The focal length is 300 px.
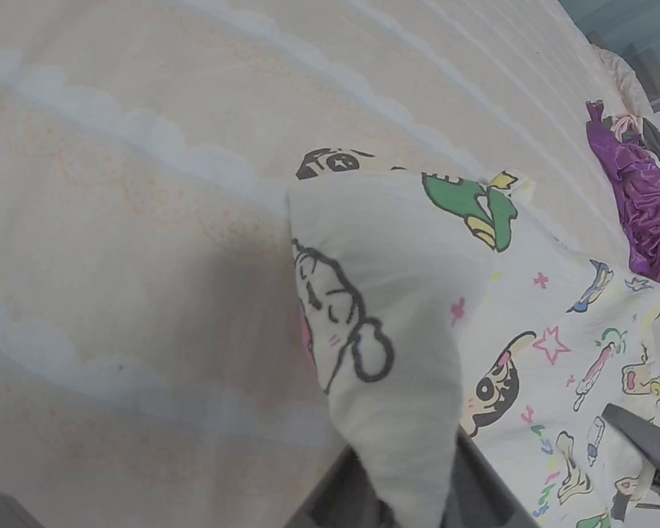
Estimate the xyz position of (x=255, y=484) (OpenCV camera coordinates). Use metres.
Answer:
(-0.028, 0.070, 0.085)

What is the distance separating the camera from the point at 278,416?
0.308ft

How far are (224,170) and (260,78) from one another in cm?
4.7

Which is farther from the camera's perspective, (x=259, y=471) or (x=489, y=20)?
(x=489, y=20)

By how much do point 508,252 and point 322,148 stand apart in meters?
0.09

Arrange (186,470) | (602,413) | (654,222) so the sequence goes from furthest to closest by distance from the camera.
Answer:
(654,222) → (602,413) → (186,470)

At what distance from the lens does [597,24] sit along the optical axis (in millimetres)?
770

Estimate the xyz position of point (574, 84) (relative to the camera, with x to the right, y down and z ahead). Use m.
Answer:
(0.394, -0.317, 0.338)

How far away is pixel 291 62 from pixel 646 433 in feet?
1.04

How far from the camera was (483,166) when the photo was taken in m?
0.17

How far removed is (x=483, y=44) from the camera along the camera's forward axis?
0.21 m

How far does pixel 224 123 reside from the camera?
0.11 metres

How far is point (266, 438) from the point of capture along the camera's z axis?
0.296ft

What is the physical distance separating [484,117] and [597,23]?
162.3 cm

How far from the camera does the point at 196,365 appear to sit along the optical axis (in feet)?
0.29

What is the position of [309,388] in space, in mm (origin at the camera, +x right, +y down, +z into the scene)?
(-8, 43, 100)

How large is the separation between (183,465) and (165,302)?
5.0cm

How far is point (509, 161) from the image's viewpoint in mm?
180

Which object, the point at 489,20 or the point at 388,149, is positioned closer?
the point at 388,149

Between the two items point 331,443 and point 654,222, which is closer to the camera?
point 331,443

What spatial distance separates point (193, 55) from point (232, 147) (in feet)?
0.16

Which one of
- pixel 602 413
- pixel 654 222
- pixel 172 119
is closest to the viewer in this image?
pixel 172 119

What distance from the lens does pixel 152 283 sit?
0.290 feet
